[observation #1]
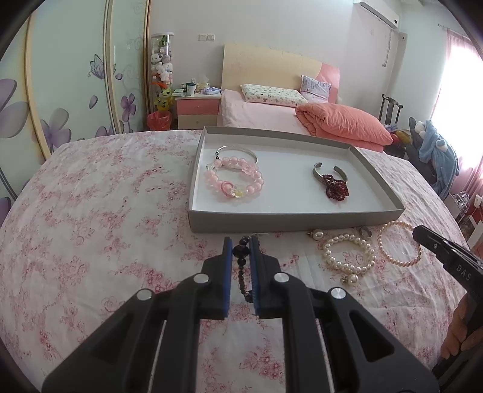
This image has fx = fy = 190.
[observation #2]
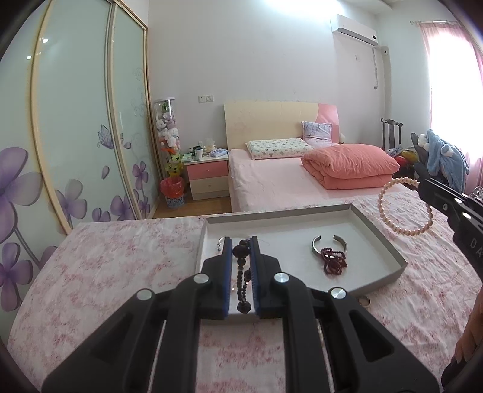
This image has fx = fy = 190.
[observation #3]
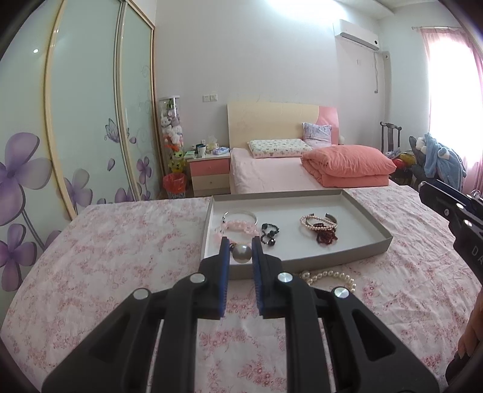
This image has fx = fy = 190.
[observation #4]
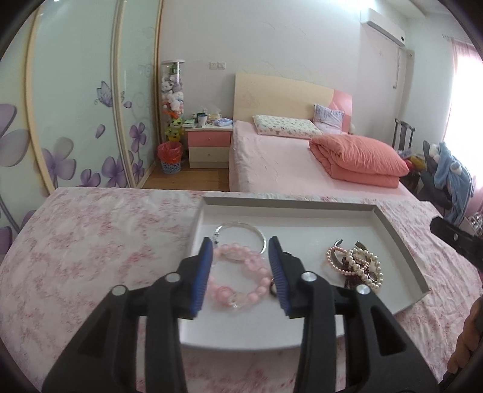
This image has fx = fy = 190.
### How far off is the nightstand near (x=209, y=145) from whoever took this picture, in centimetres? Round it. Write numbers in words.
One hundred eighty-one centimetres

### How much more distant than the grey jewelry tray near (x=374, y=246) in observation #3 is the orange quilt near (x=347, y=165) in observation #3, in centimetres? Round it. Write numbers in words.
Eighty-eight centimetres

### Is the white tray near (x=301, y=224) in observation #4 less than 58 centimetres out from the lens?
Yes

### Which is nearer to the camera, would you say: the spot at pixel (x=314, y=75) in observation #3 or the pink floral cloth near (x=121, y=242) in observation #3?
The pink floral cloth near (x=121, y=242) in observation #3

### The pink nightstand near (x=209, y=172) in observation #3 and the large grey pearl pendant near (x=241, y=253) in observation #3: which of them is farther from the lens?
The pink nightstand

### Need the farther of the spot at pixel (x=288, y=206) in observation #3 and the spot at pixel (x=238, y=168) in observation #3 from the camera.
The spot at pixel (x=238, y=168) in observation #3

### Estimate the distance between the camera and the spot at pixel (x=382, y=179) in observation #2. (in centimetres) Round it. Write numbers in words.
One hundred nine centimetres

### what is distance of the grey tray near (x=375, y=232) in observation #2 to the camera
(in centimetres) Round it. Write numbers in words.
Twenty-eight centimetres

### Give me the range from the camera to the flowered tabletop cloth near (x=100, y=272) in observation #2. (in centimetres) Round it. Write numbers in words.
Twenty-six centimetres

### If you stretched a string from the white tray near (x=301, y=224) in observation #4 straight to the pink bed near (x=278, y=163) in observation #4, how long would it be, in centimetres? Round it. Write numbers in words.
Ninety-five centimetres

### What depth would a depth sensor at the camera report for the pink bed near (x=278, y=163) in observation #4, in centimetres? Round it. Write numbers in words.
One hundred eighteen centimetres

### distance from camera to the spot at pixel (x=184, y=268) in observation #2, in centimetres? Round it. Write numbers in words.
Twenty-nine centimetres

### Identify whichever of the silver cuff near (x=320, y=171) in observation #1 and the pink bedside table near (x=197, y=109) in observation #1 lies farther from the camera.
The pink bedside table

